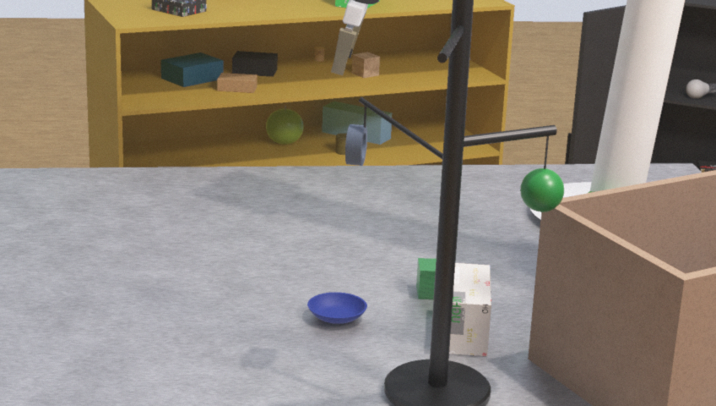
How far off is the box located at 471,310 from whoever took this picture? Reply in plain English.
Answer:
About 5.8 feet.
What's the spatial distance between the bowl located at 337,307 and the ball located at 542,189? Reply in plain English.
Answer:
Roughly 1.3 feet.
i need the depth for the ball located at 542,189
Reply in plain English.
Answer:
Somewhere near 5.3 feet.
